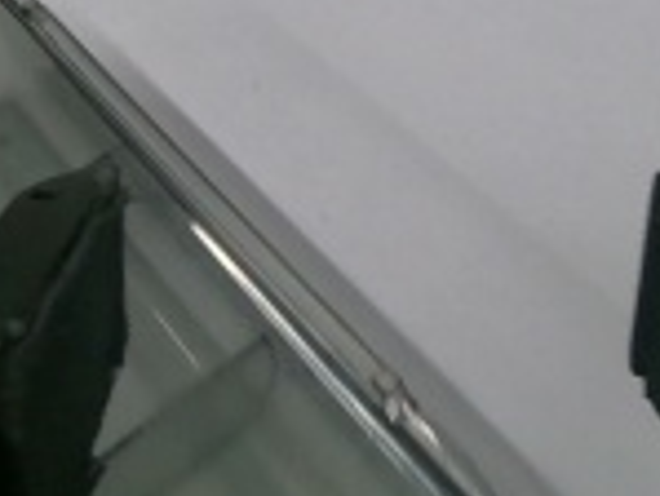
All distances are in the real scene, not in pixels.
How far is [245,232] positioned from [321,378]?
4.2 centimetres

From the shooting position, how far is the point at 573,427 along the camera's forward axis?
0.193 metres

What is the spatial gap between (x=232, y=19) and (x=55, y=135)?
0.193 feet

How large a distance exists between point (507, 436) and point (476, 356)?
0.018m

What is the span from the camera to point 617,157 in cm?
22.6

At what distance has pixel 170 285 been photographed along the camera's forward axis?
0.718 feet

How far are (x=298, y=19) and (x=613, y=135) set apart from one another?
90 millimetres

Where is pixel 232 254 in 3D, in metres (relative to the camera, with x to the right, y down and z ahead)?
(-0.023, 0.001, 0.222)

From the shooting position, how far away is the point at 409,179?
0.752 ft

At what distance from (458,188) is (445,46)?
0.046 m

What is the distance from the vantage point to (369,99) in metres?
0.243

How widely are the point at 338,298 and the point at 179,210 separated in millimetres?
45

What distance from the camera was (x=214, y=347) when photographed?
21.0 centimetres

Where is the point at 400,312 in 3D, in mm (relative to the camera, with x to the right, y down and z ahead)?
(15, 13, 210)

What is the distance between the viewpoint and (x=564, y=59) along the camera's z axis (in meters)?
0.244

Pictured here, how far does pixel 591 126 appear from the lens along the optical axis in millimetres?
232

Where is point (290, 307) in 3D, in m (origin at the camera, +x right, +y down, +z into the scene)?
(-0.009, 0.013, 0.214)

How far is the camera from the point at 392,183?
22.8cm
